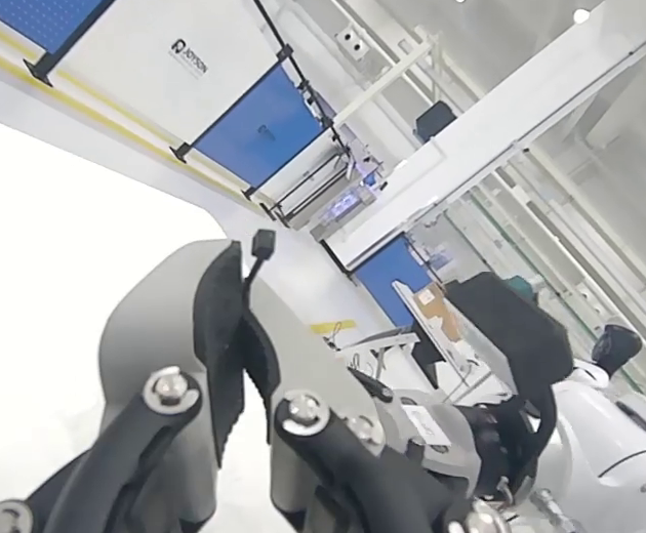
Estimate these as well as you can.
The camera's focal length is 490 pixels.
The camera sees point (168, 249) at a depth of 0.66 meters.
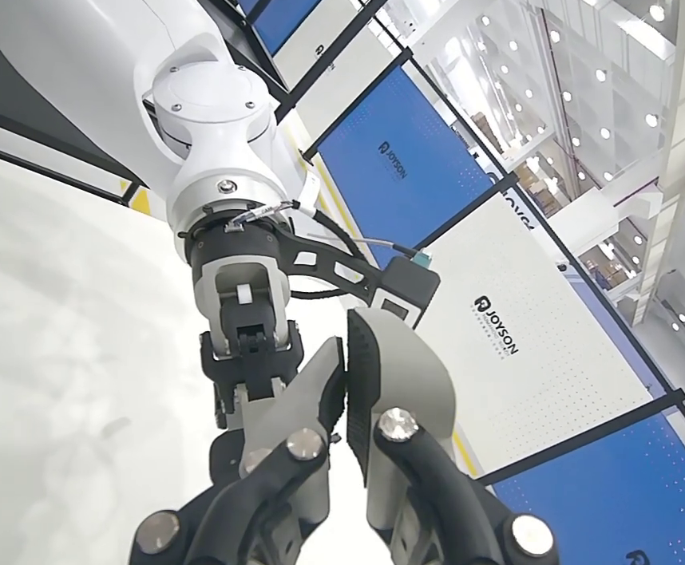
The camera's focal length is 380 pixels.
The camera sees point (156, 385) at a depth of 0.37 meters.
